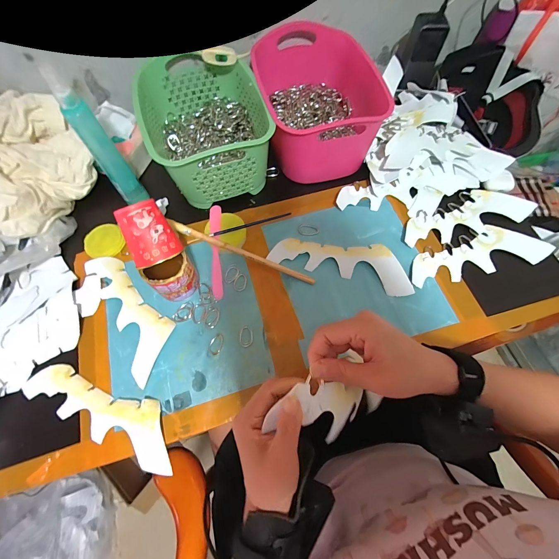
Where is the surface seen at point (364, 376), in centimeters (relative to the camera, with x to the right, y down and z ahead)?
(7.2, 8.3, 23.7)

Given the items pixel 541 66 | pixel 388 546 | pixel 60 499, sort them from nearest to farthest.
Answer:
pixel 388 546 → pixel 541 66 → pixel 60 499

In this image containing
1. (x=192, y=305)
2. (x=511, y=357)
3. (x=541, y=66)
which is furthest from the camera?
(x=511, y=357)

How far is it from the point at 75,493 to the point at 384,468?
3.355 feet

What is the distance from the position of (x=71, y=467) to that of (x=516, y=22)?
109.7 centimetres

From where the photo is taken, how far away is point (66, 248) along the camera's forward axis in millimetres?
465

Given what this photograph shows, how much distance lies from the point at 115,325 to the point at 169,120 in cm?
39.8

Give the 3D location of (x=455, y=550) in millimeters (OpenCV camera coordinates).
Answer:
(123, 190, 195)

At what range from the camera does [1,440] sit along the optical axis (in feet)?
1.203

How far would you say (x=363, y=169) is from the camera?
0.524 meters

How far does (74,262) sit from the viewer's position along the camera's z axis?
0.456m

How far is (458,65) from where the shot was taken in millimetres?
660

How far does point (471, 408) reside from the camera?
23.7 cm

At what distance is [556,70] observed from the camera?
2.012 feet

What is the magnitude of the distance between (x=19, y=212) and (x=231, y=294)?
33.0 centimetres

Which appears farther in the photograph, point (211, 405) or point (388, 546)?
point (211, 405)

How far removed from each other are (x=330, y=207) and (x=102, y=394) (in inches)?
17.63

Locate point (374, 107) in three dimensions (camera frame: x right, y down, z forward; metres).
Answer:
(0.157, -0.284, 0.460)

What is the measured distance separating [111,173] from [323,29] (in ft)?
1.480

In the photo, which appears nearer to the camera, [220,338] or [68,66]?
[220,338]

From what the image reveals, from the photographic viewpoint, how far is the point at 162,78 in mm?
494

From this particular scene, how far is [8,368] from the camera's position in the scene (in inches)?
14.94

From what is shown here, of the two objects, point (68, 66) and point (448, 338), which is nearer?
point (448, 338)
